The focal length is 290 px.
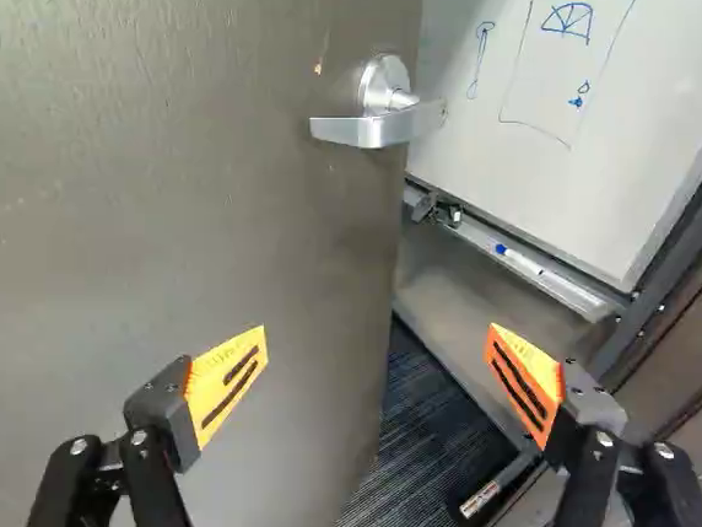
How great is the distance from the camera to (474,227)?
765 mm

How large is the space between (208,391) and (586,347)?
92.1 centimetres

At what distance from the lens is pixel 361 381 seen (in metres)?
0.583

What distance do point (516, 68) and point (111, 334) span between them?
748 millimetres

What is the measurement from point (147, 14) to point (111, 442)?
0.198 m

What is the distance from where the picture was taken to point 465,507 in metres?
0.744

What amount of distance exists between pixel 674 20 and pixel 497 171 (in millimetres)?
352

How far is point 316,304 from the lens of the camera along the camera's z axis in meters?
0.361

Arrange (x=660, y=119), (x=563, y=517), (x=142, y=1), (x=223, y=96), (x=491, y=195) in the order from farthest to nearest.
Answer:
(x=491, y=195) > (x=660, y=119) > (x=223, y=96) > (x=142, y=1) > (x=563, y=517)

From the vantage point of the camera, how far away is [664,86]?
14.98 inches

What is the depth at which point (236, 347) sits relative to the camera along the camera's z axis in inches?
6.33

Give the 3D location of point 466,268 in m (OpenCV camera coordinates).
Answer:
(0.417, 0.018, 1.030)

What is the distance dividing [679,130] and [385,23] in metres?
0.453

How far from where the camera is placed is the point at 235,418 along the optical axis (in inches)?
12.60

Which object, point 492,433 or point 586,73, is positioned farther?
point 492,433

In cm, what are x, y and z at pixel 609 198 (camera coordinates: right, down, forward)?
(45.5, -11.5, 48.4)

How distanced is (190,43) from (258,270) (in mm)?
166

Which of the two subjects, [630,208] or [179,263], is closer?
[179,263]

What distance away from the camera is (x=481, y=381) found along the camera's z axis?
41.91 inches

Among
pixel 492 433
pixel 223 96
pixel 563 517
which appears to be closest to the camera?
pixel 563 517

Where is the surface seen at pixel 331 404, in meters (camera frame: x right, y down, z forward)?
(-0.033, 0.243, 0.505)

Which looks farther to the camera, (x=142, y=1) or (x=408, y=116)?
(x=408, y=116)

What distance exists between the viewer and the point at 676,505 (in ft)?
0.245
